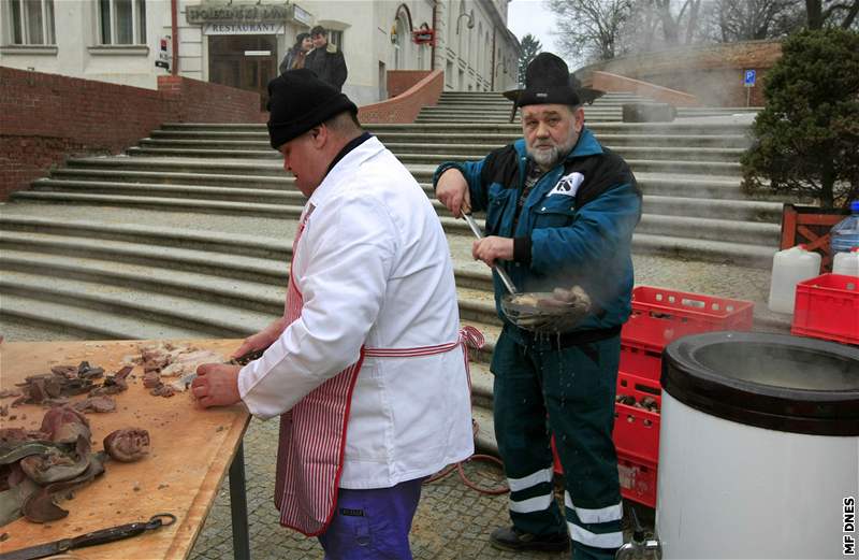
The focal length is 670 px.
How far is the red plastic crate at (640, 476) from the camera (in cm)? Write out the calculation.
Edges: (619, 451), (653, 508)
True span ≈ 31.6 cm
Span in the image = √((653 − 619)² + (508 − 451)²) = 66 px
Depth = focal length × true span / span in the image = 670 × 31.6 / 66 = 320.8 cm
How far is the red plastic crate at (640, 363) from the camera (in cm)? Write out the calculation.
Edges: (620, 355), (661, 365)
True span ≈ 21.5 cm
Span in the image = √((661 − 620)² + (365 − 355)²) = 42 px
Depth = focal length × true span / span in the image = 670 × 21.5 / 42 = 343.0 cm
